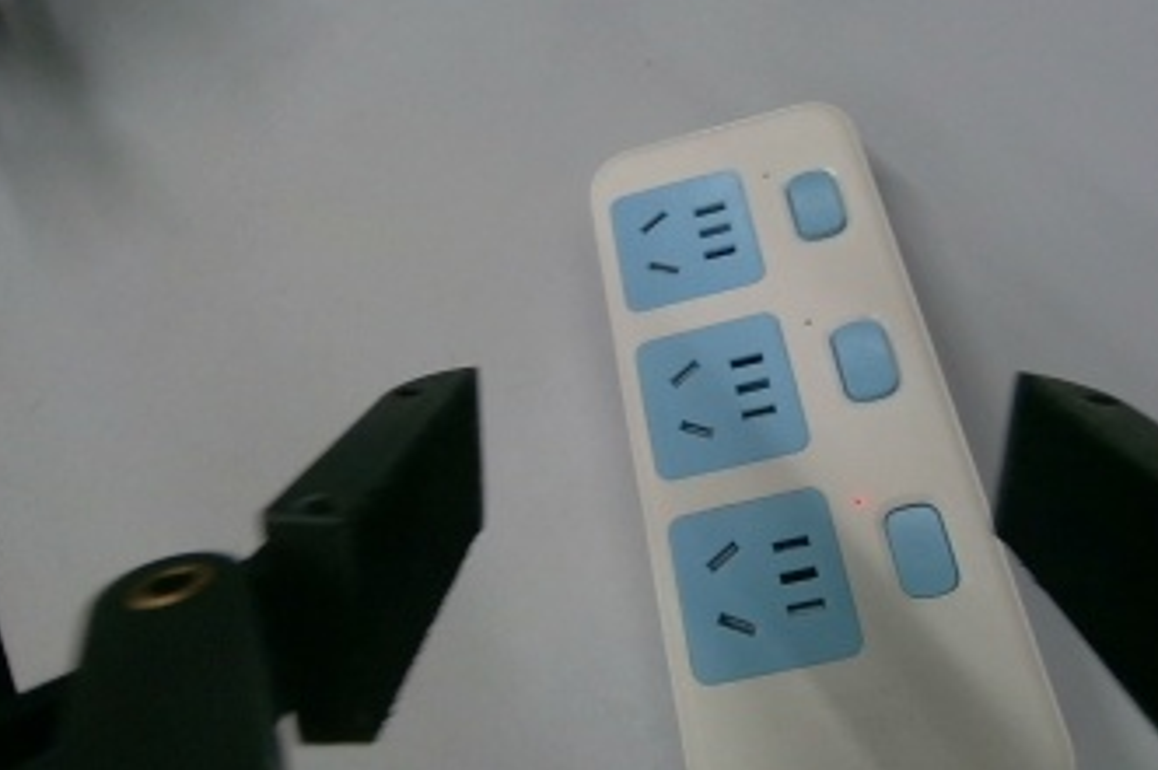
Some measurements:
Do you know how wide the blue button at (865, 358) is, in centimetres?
1.3 centimetres

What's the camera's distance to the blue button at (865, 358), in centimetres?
16.7 centimetres

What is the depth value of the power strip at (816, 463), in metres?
0.161 metres

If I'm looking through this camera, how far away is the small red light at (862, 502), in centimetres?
15.6 centimetres

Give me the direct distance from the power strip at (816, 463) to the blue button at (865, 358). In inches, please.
1.0 inches

